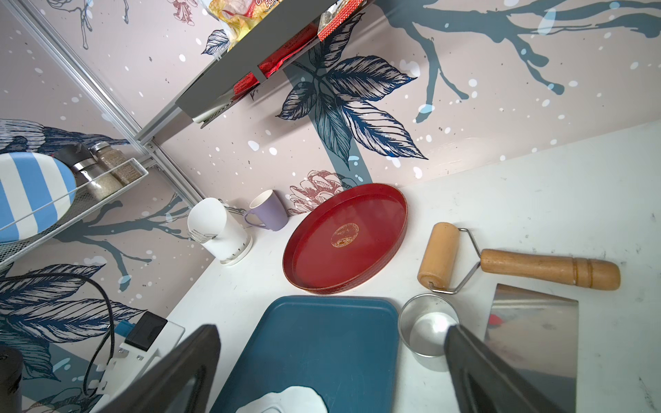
**Question:** what is distance of the wooden roller located at (439,255) to the camera
(in centimeters)
**Answer:** 32.3 cm

**Question:** how much do we shift the wrist sideways to center the fingers on the wooden roller located at (439,255)
(in centimeters)
**Answer:** 14.8 cm right

